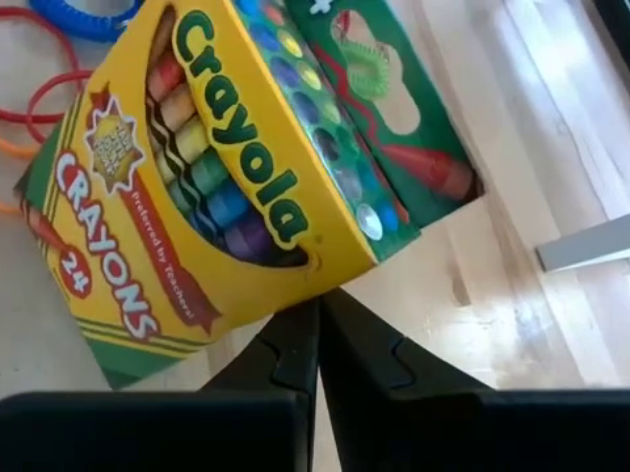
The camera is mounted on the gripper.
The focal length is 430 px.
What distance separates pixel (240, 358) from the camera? around 0.067m
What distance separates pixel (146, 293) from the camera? around 0.104m
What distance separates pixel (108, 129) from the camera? around 0.098m
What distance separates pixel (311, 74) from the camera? around 0.089m
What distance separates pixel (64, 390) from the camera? around 0.126m
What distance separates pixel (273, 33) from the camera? around 0.085m
